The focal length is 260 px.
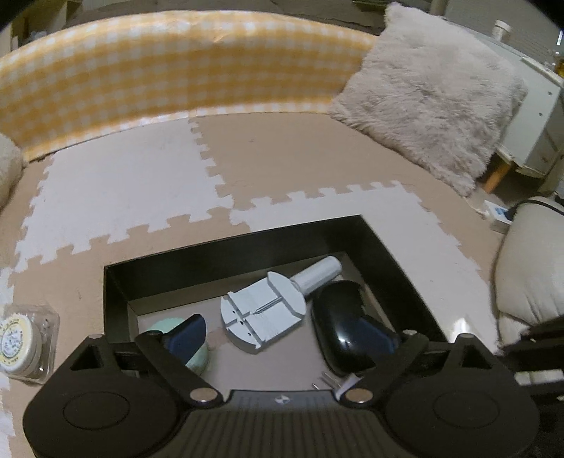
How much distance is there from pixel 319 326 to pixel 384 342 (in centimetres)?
8.7

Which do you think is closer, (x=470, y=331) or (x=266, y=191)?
(x=470, y=331)

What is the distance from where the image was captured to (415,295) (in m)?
0.165

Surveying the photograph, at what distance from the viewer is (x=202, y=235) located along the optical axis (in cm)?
25.9

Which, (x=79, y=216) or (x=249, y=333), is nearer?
(x=249, y=333)

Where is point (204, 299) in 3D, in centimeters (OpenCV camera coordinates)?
(-6.3, 3.5, 20.6)

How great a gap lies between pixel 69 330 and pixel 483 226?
0.605m

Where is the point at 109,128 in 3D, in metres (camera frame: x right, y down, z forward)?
(-0.328, -0.245, 0.377)

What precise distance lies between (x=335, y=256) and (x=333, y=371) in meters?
0.102

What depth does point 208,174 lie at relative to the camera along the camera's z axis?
0.326m

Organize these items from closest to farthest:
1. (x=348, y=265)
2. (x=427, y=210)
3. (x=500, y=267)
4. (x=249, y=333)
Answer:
(x=249, y=333)
(x=348, y=265)
(x=500, y=267)
(x=427, y=210)

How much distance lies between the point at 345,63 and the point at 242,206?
43.6cm

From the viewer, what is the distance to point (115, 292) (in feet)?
0.487

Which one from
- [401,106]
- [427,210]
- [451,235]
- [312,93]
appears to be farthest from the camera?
[312,93]

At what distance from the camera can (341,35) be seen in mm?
385

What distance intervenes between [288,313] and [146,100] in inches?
17.66

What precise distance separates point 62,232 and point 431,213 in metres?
0.510

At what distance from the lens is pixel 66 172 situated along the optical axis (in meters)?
0.297

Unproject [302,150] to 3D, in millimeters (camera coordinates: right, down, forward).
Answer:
(34, -173, 404)

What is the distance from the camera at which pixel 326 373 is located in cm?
18.6

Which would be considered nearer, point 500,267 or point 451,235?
point 500,267

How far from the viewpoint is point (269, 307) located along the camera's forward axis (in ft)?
0.652

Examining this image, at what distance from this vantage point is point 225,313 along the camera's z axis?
0.183m
